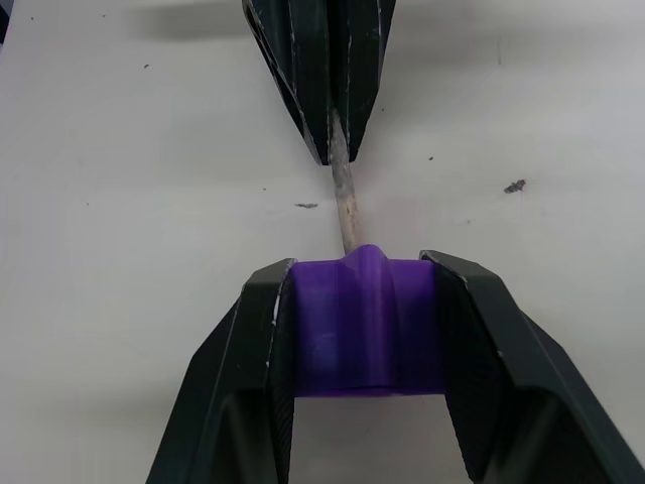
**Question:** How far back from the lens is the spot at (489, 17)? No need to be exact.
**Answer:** Looks like 13 centimeters.

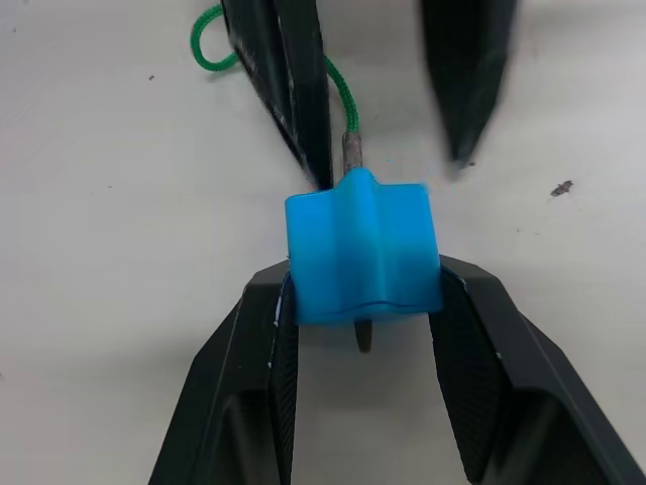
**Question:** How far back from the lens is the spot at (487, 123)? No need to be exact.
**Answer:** Looks like 9 centimeters.

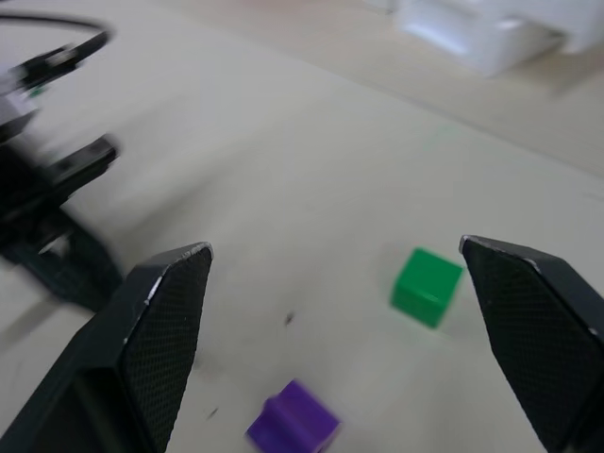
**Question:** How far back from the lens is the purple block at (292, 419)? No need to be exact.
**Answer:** Looks like 16 centimeters.

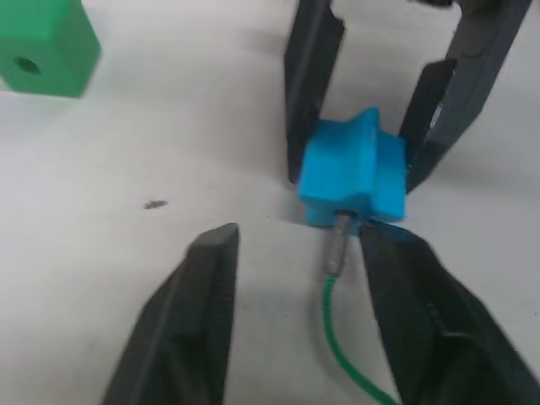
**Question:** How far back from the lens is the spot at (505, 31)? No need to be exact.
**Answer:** Looks like 8 centimeters.

